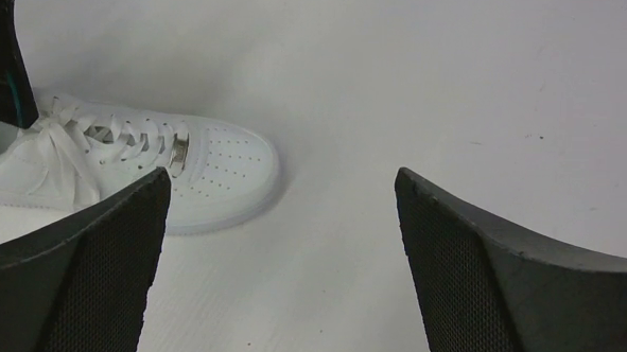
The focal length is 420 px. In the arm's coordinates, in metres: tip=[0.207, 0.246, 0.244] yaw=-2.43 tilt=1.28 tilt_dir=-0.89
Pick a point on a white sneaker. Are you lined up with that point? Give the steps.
White sneaker: pixel (86, 151)
Going straight down, the gripper lands at: (250, 251)
Error right in the picture ≈ -0.120 m
Error up in the picture ≈ 0.055 m
Picture right, in the arm's axes = (cos(yaw), sin(yaw)) = (cos(-2.43), sin(-2.43)) = (-0.757, -0.653)
Picture up, in the arm's axes = (-sin(yaw), cos(yaw)) = (0.653, -0.757)
Move = error right × picture right + error up × picture up = -0.120 × (-0.757, -0.653) + 0.055 × (0.653, -0.757) = (0.127, 0.037) m
New position = tip + move = (0.207, 0.246) + (0.127, 0.037) = (0.334, 0.283) m
Distance to move = √(0.127² + 0.037²) = 0.132 m
Lined up (within 0.02 m)? 0.132 ≥ 0.02, so no
